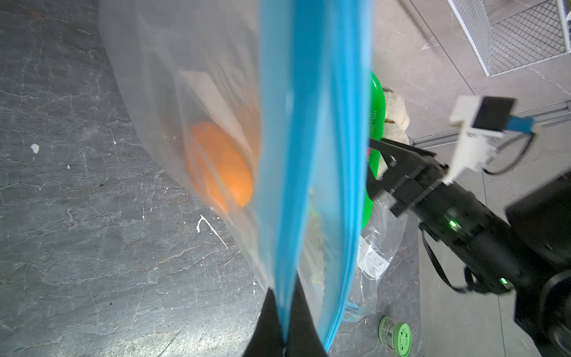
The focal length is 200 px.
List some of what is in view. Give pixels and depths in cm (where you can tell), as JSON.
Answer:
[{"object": "clear zip-top bag", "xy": [296, 154]}, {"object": "green-lidded can", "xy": [395, 336], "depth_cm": 49.8}, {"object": "orange mango", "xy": [219, 167]}]

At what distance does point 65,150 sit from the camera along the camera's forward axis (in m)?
0.24

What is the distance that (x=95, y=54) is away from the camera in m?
0.27

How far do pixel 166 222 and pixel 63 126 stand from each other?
165 mm

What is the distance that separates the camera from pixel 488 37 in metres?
0.37

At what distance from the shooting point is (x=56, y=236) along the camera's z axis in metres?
0.23

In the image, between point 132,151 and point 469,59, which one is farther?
point 469,59

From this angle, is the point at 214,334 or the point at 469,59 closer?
the point at 214,334

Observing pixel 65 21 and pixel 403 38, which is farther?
pixel 403 38

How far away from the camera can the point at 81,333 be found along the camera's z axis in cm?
23.2

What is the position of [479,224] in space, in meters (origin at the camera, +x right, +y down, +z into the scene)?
(0.198, 0.052, 0.202)

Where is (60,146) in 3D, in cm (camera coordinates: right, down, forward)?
(-27.2, -2.7, 24.2)

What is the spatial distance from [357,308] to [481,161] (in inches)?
16.89

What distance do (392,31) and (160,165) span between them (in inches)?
20.33

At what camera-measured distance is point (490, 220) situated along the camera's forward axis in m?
0.20

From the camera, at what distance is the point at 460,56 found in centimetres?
46.4

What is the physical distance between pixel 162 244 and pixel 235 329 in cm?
17.7

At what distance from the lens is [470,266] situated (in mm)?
216
